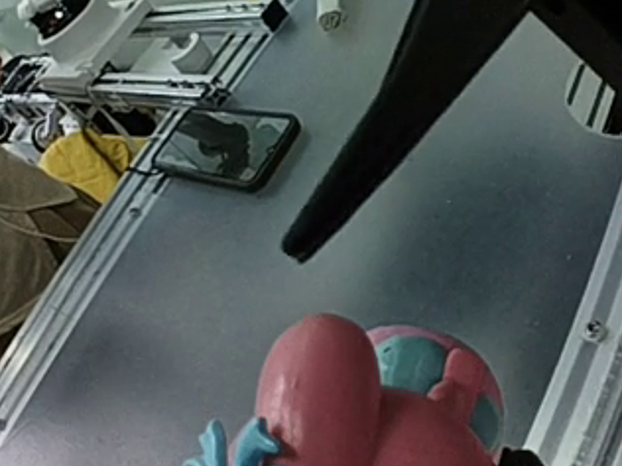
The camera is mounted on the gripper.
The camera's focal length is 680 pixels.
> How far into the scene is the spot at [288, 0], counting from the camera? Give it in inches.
29.1 inches
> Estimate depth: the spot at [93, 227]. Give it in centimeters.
68.8 centimeters
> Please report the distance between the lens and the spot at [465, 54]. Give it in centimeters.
8.8 centimeters
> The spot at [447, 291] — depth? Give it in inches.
16.6 inches
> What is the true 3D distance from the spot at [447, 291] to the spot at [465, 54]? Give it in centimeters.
34.4 centimeters
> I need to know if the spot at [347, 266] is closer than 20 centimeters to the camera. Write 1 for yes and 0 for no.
0
